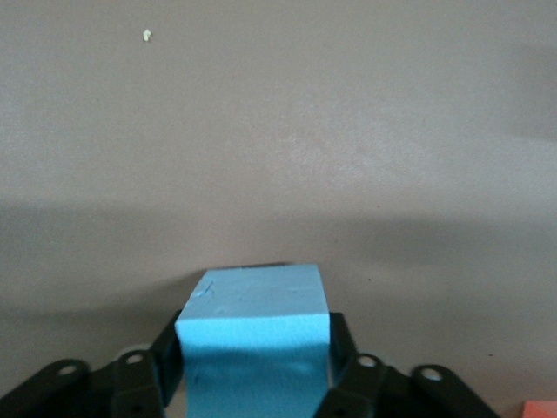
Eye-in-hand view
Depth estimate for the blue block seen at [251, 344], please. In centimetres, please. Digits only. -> 12.6
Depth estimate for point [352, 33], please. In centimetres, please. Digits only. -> 19.3
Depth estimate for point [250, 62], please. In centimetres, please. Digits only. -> 18.1
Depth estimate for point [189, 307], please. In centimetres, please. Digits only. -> 13.4
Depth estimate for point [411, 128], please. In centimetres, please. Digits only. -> 20.6
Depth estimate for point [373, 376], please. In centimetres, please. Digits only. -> 10.6
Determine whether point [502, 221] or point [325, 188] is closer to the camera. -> point [325, 188]
